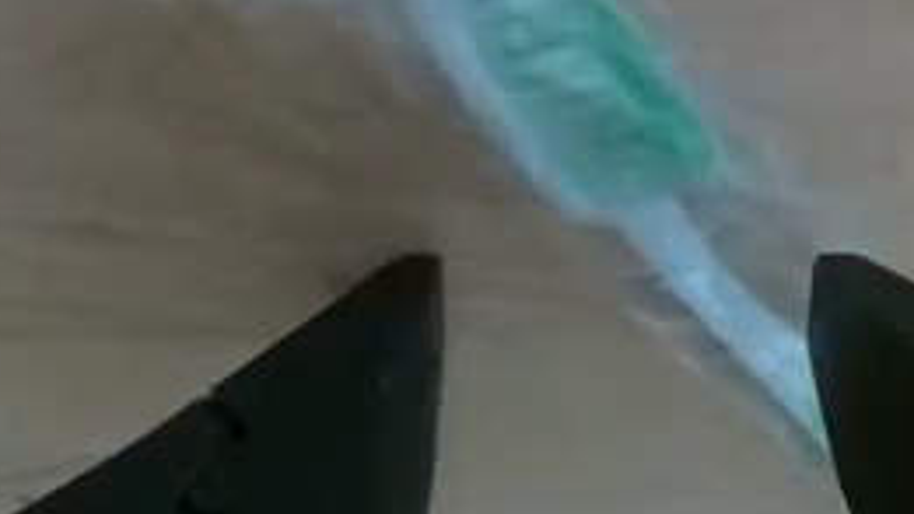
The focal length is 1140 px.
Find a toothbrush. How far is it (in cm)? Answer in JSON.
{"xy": [562, 78], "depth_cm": 10.8}
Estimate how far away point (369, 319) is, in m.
0.09
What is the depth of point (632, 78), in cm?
11.1
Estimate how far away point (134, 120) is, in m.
0.10
